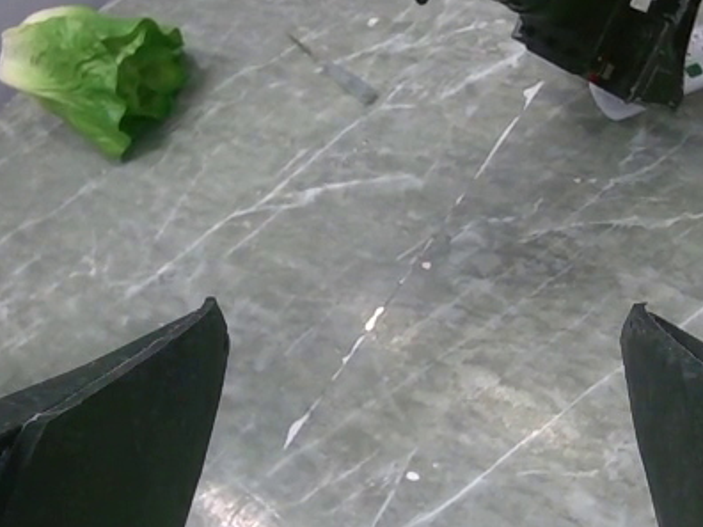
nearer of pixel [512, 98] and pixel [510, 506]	pixel [510, 506]
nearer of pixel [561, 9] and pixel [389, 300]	pixel [561, 9]
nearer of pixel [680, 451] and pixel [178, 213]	pixel [680, 451]
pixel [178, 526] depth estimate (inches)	5.1
